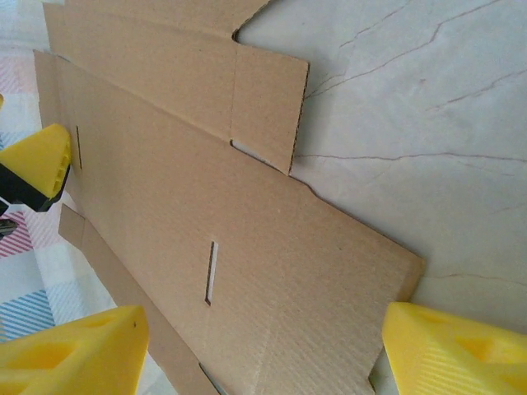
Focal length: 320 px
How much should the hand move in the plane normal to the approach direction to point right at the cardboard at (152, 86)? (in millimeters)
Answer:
Go 58 mm to the left and 50 mm up.
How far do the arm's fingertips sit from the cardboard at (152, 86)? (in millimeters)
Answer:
About 134 mm straight-line.
